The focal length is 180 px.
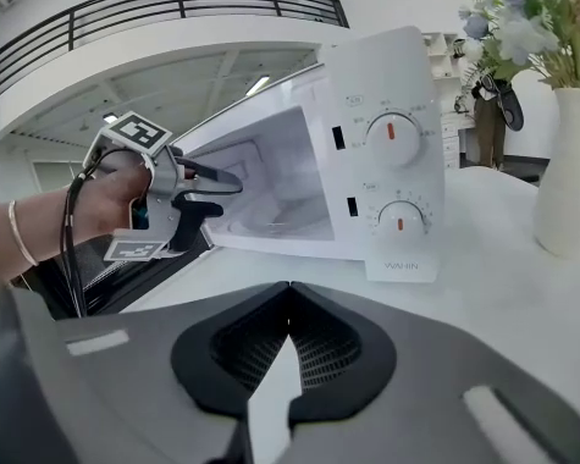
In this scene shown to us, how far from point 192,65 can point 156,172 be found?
301.0 centimetres

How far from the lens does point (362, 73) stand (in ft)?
0.32

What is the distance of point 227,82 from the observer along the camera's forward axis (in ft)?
8.59

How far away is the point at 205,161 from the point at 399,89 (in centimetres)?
40.4

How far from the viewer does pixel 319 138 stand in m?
0.17

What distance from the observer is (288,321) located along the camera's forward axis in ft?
0.37

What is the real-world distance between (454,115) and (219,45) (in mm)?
3077

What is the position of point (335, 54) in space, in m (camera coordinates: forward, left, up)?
(0.095, -0.033, 0.128)

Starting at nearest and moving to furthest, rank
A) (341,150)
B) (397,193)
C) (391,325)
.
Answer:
(391,325), (397,193), (341,150)

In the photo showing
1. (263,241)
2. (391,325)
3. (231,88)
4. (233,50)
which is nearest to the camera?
(391,325)

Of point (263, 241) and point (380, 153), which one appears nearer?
point (380, 153)

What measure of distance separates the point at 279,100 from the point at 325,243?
0.19 metres

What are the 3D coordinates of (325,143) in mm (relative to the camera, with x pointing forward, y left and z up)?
(168, -36, 88)

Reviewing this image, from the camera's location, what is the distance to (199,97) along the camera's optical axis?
9.130 feet

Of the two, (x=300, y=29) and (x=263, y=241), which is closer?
(x=263, y=241)

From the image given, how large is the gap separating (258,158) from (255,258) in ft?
0.97

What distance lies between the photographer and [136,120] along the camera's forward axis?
0.15 metres

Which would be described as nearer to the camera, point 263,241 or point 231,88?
point 263,241

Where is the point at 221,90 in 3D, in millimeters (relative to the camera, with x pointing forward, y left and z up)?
(2856, 1386, 2701)

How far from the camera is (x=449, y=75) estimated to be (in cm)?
137.6

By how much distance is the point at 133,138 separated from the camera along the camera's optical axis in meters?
0.14

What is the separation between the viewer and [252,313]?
8.2cm

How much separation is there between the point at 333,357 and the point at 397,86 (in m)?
0.17
